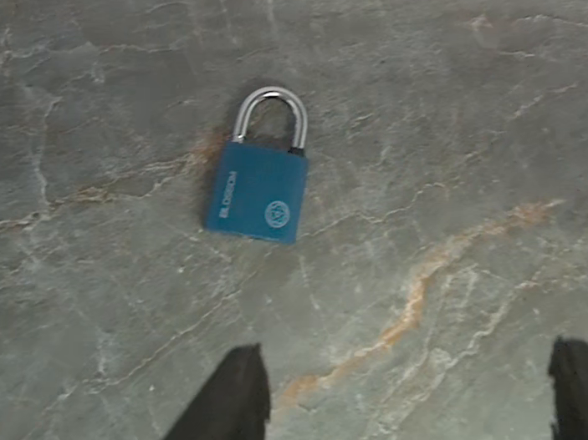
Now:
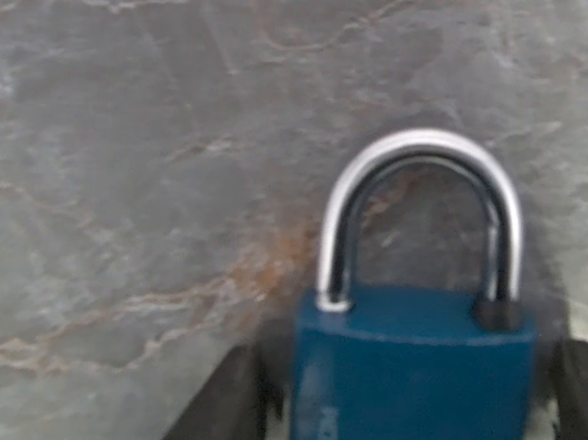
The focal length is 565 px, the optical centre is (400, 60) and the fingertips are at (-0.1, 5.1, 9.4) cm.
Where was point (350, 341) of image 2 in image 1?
[248, 150]
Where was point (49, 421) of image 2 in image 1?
[104, 225]
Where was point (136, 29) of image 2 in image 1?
[157, 58]
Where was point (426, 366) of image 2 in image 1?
[270, 159]
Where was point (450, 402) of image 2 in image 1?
[281, 171]
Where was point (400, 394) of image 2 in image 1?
[259, 169]
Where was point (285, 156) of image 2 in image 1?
[215, 104]
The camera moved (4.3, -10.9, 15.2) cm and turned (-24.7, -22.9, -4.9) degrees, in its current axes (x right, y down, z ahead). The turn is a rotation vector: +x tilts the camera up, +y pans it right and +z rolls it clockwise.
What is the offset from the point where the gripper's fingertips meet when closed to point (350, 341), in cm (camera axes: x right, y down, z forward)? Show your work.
Same point in image 1: (248, 150)
Lens distortion: small
Corrected for the turn = (248, 150) rotated by (24.7, 22.9, 4.9) degrees = (484, -104)
Shift in y = -104 - 341 = -445 px
Pixels from centre = -104 - 60 = -164 px
Depth = (focal length × move down - pixels from centre × move ahead) / shift = (565 × (-10.9) - (-164) × 15.2) / (-445) = (-6158.5 - (-2492.8)) / (-445) = -3665.7 / (-445) = 8.2 cm
Right of the camera ≈ -0.7 cm
Down from the camera ≈ 3.8 cm
From the fingertips = (right, down, depth) - fingertips = (-0.7, 3.8, 8.2) - (-0.1, 5.1, 9.4) = (-0.6, -1.3, -1.2) cm
Between the fingers? maybe
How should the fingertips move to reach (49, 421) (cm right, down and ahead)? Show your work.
Same point in image 1: (104, 225)
Lens distortion: small
Corrected for the turn = (104, 225) rotated by (24.7, 22.9, 4.9) degrees = (357, -44)
Shift in y = -44 - 421 = -465 px
Pixels from centre = -44 - 60 = -104 px
Depth = (focal length × move down - pixels from centre × move ahead) / shift = (565 × (-10.9) - (-104) × 15.2) / (-465) = (-6158.5 - (-1580.8)) / (-465) = -4577.7 / (-465) = 9.8 cm
Right of the camera ≈ -6.1 cm
Down from the camera ≈ 5.9 cm
From the fingertips = (right, down, depth) - fingertips = (-6.1, 5.9, 9.8) - (-0.1, 5.1, 9.4) = (-6.0, 0.8, 0.4) cm
Between the fingers? no
